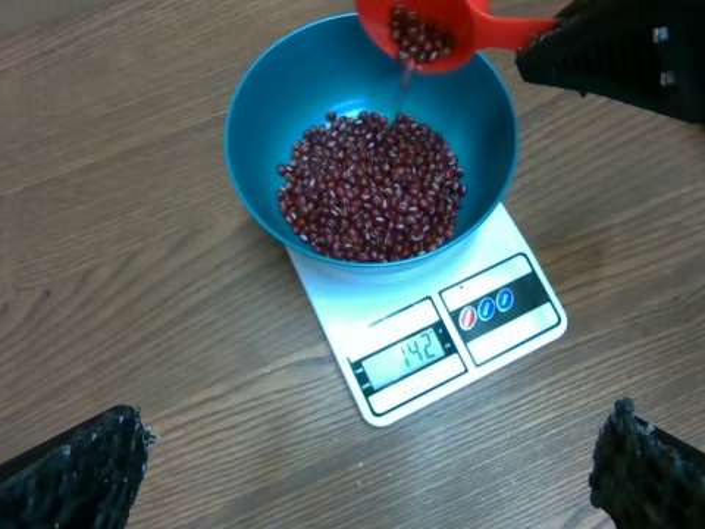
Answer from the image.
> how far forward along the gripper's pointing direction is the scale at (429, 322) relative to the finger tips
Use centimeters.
20.0 cm.
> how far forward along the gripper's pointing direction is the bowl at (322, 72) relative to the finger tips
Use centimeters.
27.7 cm.
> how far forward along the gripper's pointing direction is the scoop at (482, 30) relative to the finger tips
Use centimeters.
17.0 cm.
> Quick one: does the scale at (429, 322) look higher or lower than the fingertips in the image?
Higher.
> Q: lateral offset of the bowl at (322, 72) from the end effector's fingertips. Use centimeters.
3.8 cm to the left.
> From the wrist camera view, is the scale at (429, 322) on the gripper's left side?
No.
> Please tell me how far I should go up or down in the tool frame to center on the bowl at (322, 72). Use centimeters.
4.8 cm up.
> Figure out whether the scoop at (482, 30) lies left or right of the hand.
Right.
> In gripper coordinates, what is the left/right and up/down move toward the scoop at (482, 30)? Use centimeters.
4.8 cm to the right, then 7.3 cm up.
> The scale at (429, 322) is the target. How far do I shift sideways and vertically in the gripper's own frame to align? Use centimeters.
3.4 cm to the right, then 10.3 cm down.
